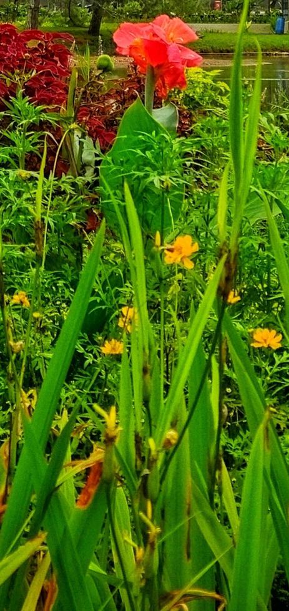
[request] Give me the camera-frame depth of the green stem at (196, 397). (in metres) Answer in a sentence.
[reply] The z-distance from the camera to the green stem at (196, 397) is 1.17 meters.
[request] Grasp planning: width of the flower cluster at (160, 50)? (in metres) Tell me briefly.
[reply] The flower cluster at (160, 50) is approximately 0.17 meters in width.
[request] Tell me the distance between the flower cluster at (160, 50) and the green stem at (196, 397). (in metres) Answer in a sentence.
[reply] The distance of the flower cluster at (160, 50) from the green stem at (196, 397) is about 1.36 meters.
